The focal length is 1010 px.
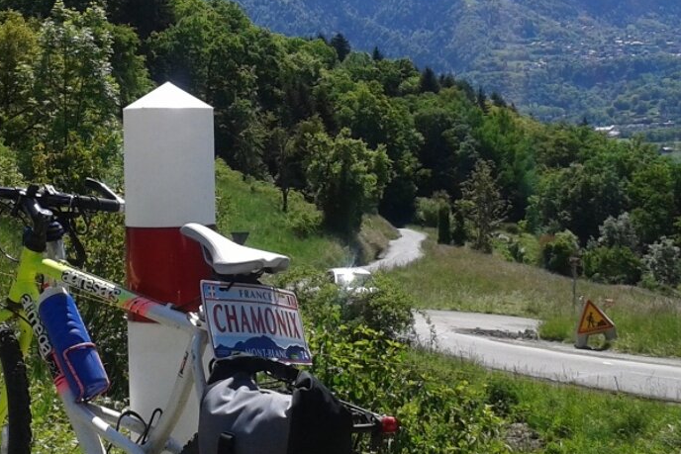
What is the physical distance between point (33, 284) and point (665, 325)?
88.7 ft

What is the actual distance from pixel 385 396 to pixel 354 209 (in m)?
66.3

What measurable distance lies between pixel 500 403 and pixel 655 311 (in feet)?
44.0

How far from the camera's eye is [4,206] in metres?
3.27

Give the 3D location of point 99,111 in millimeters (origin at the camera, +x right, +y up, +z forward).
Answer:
(-6367, 3057, 26091)

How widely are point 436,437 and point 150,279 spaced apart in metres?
3.13

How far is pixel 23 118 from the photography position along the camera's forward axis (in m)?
27.5

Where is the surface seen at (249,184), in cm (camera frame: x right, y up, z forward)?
(-668, 314, 7395)

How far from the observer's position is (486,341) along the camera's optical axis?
29741mm

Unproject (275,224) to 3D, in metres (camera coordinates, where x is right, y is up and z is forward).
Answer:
(-4.00, 0.18, 61.83)

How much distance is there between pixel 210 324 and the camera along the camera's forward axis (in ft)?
7.73

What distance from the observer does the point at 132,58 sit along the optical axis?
59.5 m

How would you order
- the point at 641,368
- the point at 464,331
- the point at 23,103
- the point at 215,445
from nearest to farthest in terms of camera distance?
the point at 215,445 < the point at 641,368 < the point at 23,103 < the point at 464,331

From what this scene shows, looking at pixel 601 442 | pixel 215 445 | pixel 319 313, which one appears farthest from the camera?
pixel 601 442

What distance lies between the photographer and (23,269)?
9.96ft

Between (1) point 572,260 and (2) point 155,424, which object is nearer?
(2) point 155,424

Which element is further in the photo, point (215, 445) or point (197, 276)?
point (197, 276)

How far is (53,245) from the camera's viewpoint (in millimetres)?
3048

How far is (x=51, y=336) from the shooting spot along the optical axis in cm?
287

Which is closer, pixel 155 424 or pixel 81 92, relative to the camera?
pixel 155 424

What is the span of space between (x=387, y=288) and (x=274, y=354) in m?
16.3

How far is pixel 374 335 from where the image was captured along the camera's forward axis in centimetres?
660

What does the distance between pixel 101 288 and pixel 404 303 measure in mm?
16020
